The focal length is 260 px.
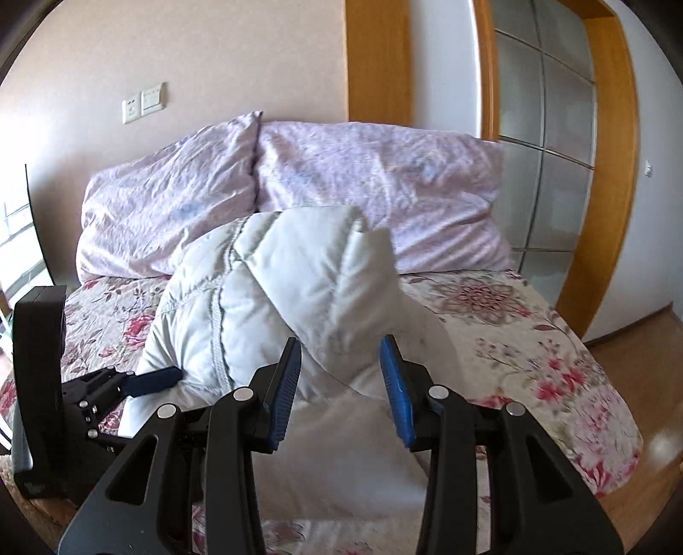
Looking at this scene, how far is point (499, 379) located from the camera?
0.923ft

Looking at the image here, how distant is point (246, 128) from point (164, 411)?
0.597 metres

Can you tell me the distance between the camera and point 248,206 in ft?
1.733

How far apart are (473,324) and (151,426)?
1.386 feet

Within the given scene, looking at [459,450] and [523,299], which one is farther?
[523,299]

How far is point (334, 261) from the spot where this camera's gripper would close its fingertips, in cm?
6.1

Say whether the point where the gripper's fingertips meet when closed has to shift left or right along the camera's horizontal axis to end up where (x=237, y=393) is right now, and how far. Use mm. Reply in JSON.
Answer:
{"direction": "left", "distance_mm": 34}

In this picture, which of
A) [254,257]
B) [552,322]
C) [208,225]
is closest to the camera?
[254,257]

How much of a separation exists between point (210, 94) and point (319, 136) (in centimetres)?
34.4

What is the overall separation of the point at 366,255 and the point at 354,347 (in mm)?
57

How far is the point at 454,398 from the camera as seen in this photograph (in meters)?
0.072

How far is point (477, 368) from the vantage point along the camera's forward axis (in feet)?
0.991

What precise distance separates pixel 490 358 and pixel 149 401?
1.308 feet

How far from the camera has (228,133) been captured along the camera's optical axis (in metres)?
0.504

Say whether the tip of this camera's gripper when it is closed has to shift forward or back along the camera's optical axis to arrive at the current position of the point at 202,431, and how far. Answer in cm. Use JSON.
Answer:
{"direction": "back", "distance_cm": 6.8}

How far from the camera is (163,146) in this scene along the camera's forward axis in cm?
55.1

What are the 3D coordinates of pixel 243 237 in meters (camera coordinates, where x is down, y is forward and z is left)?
(-0.037, 0.225, 0.088)

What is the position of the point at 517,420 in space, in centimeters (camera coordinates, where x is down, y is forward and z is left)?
(4.3, 5.8, -5.3)

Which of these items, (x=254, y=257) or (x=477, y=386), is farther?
(x=477, y=386)

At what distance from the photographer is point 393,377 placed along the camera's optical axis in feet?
0.296

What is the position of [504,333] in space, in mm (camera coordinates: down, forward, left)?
(89, 355, -261)

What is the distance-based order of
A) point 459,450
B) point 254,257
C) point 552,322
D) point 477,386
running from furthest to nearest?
point 552,322 > point 477,386 > point 254,257 > point 459,450

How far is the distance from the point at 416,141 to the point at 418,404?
55.0 cm

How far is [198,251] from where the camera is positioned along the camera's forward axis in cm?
24.0

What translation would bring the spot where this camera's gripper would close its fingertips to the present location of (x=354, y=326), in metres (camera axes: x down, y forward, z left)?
(-0.008, 0.024, -0.007)

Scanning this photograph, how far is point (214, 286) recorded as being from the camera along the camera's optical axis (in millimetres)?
202

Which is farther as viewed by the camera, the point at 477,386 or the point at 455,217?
the point at 455,217
